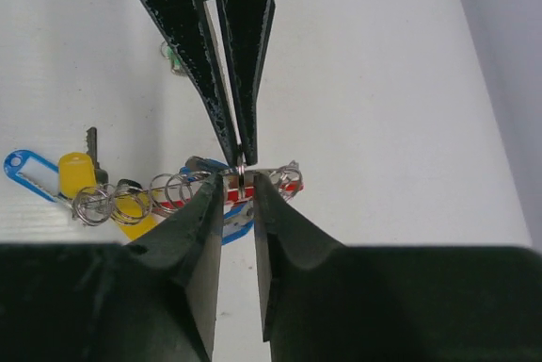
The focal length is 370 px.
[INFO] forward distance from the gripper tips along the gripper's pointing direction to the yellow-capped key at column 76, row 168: 0.062 meters
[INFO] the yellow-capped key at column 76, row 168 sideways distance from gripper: left: 0.113 meters
